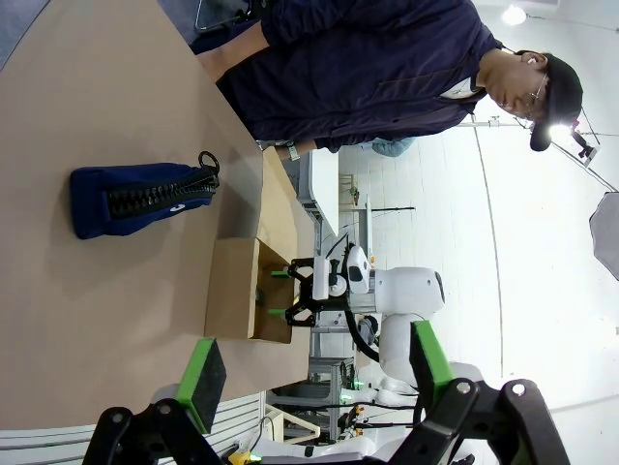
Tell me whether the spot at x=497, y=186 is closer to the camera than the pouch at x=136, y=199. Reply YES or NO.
NO

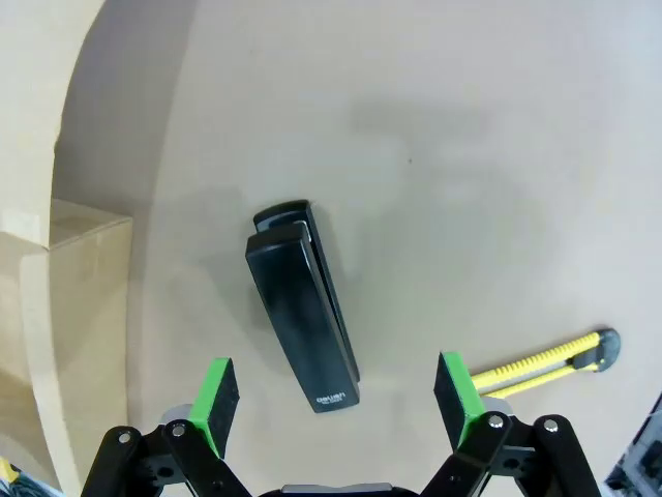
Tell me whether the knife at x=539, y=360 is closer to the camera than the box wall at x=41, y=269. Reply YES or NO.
NO

